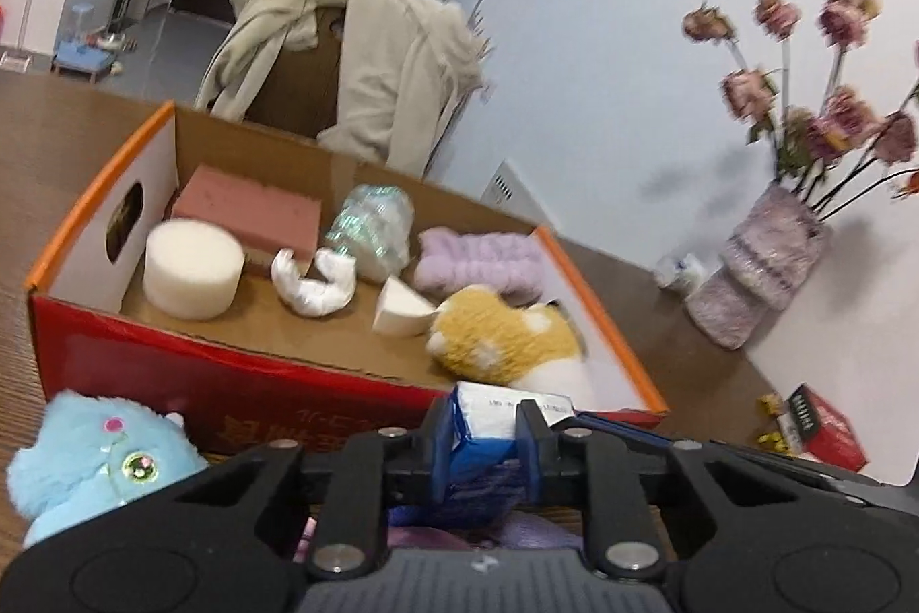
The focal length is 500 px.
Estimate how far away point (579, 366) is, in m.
0.320
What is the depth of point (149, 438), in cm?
14.6
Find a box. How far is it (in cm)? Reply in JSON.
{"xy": [255, 374], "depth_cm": 17.1}
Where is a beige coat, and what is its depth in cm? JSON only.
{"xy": [409, 58], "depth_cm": 94.2}
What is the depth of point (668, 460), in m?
0.094
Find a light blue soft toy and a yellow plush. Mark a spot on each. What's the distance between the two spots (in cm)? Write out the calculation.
Light blue soft toy: pixel (102, 453), depth ≈ 13.1 cm
Yellow plush: pixel (487, 341), depth ≈ 31.1 cm
Gap across the image ≈ 13.8 cm
Depth gap = 31.1 - 13.1 = 18.0 cm
Distance = √(gap across the image² + depth gap²) = √(13.8² + 18.0²) = 22.7 cm
